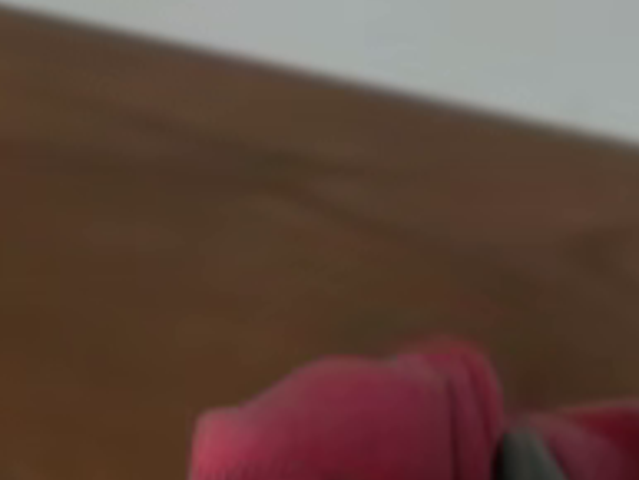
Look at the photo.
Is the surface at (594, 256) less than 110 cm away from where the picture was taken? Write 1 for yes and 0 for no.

1

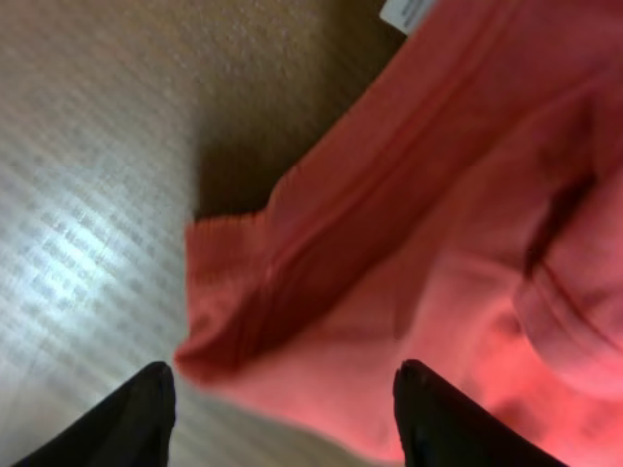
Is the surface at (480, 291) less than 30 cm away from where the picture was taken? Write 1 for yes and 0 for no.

1

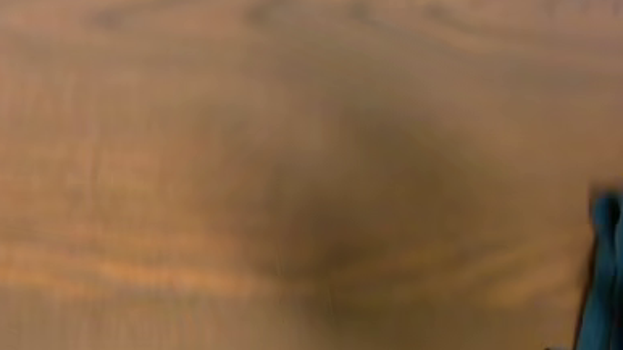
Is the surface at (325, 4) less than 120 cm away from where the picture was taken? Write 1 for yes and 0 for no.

1

